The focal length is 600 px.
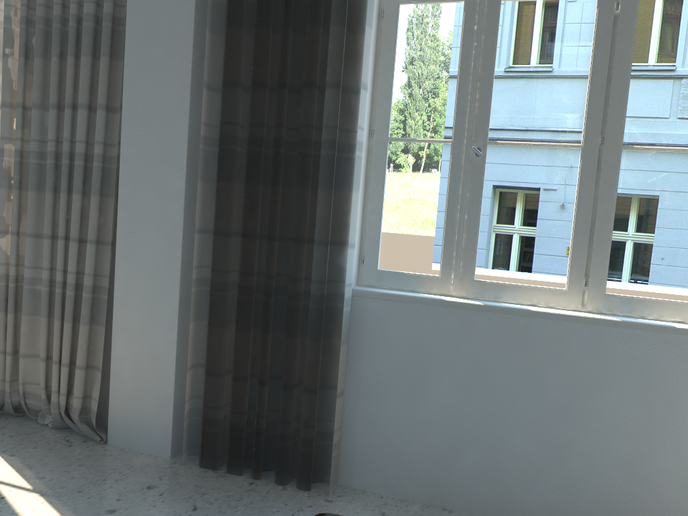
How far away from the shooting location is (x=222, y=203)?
8.92 feet

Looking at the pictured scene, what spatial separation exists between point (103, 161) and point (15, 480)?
1.52 meters

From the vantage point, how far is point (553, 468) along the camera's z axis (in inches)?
96.9

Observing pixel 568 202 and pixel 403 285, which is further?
pixel 403 285

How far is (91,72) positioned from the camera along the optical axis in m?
2.96

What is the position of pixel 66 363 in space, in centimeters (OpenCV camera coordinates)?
(-142, 50, 305)

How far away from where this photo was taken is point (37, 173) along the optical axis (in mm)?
3103

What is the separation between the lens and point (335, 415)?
2.60 metres

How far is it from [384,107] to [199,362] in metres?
1.50

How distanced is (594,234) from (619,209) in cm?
14

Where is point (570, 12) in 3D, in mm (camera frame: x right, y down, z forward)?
(928, -1036, 2438)

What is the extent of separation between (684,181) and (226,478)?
7.64ft

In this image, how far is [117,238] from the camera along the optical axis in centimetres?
293

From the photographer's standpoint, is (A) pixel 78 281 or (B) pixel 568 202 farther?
(A) pixel 78 281

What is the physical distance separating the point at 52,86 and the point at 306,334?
1.81 m

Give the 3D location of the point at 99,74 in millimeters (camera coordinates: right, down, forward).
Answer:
(-1199, -940, 2926)

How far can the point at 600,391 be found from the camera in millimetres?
2387

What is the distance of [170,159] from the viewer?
9.21ft

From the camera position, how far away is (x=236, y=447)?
9.08 ft

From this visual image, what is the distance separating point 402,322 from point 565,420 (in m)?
0.78

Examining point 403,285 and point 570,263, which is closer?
point 570,263
